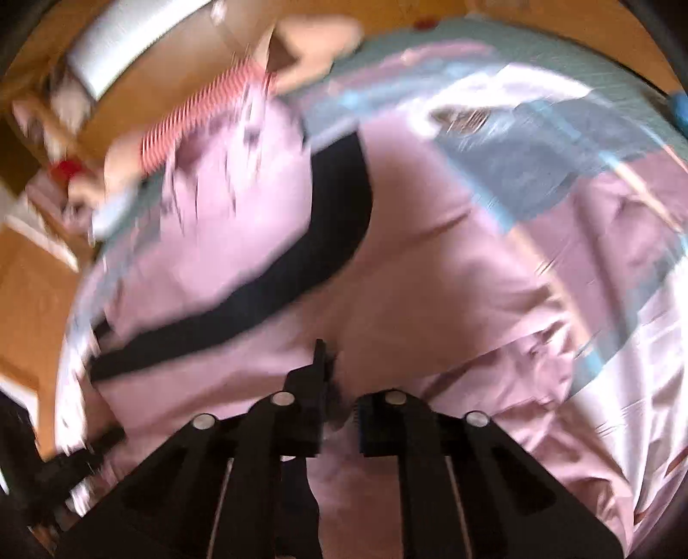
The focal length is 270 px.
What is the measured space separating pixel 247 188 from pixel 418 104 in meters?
0.26

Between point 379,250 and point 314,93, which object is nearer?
point 379,250

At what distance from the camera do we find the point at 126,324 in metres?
0.28

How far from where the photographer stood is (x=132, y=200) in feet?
2.32

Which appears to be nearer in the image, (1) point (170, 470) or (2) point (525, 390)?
(1) point (170, 470)

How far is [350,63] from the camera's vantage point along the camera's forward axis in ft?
1.86

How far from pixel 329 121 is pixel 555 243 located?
0.36 m

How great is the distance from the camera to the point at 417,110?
29.5cm

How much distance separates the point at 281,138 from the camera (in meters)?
0.29

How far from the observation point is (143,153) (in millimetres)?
647

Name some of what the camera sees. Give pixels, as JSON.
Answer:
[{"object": "striped red-and-white soft toy", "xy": [194, 121]}]

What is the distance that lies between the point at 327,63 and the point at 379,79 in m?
0.30

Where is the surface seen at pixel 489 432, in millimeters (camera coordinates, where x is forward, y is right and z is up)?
(59, 43, -44)

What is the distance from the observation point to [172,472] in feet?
0.15

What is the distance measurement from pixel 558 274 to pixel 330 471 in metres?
0.19

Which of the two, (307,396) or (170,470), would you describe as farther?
(307,396)

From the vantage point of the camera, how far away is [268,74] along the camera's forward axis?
1.903 feet

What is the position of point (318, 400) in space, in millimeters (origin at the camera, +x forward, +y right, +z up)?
(80, -7, -39)
